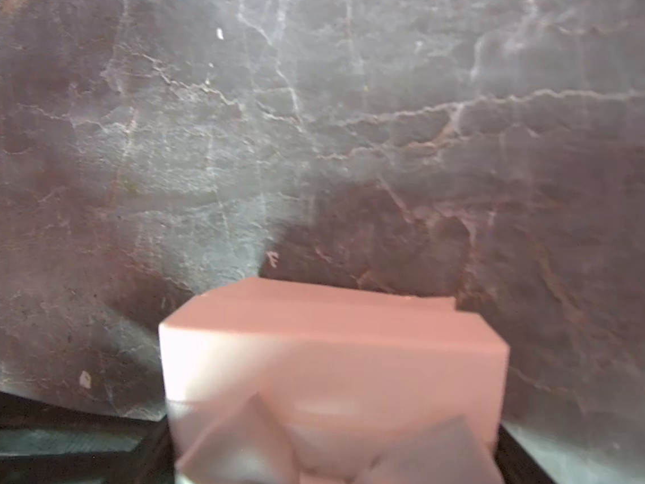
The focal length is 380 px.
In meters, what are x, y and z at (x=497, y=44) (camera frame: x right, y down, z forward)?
(0.053, -0.056, 0.112)

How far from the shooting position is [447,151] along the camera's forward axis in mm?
119

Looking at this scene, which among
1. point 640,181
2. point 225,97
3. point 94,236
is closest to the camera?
point 640,181

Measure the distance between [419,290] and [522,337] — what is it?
32 mm

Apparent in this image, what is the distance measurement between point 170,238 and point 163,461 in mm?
84

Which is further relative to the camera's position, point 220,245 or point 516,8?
point 220,245

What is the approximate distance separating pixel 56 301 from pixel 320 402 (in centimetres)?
14.9

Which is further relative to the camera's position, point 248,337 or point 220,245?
point 220,245

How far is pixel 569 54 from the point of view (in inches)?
4.22

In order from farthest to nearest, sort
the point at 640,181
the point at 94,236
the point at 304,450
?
the point at 94,236 > the point at 640,181 > the point at 304,450

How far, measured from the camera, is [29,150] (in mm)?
168

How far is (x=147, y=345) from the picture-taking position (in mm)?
158

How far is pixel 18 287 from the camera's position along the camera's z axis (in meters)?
0.176

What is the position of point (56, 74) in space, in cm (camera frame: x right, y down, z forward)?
(-11.5, -6.8, 16.1)

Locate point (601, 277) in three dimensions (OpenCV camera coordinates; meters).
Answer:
(0.080, 0.009, 0.110)

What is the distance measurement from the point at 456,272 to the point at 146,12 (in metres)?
0.148

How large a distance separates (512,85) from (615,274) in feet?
0.192

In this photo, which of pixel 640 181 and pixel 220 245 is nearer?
pixel 640 181

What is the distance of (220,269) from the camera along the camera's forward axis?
0.145 m

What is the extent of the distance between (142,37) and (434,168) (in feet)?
0.403

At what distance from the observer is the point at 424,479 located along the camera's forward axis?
7.3 cm

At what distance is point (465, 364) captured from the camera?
0.257 ft

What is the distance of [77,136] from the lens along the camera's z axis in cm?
16.0
